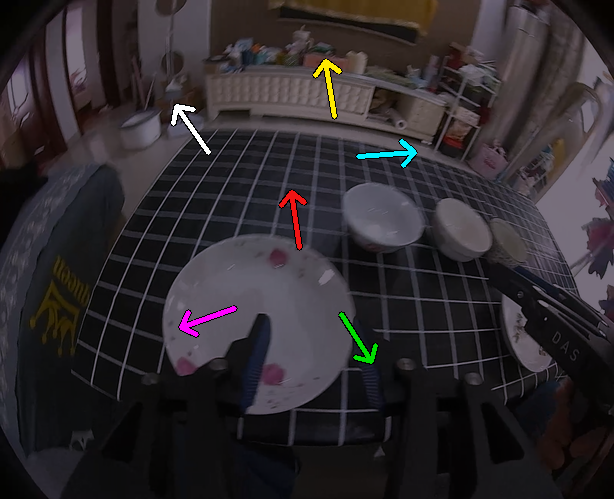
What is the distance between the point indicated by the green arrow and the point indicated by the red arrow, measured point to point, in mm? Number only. 338
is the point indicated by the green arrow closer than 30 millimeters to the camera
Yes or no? No.
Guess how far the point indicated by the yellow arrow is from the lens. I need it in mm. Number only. 1108
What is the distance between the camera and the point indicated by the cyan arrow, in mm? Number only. 1474
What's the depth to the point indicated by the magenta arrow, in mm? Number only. 200
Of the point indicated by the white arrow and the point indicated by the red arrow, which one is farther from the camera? point indicated by the white arrow
